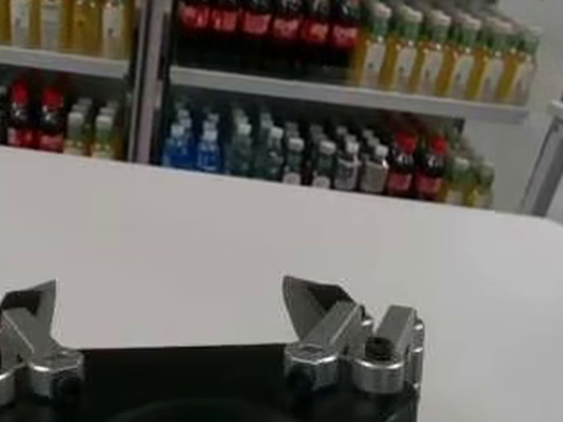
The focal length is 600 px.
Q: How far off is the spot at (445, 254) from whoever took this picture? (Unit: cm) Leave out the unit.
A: 59.8
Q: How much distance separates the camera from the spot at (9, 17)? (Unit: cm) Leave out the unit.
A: 129.2
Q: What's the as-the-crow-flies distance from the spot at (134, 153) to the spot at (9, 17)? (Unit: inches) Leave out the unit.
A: 16.8
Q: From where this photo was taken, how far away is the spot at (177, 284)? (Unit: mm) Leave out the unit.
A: 456
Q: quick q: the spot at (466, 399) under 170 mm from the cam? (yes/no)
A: No
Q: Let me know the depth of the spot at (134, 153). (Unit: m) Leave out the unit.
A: 1.375
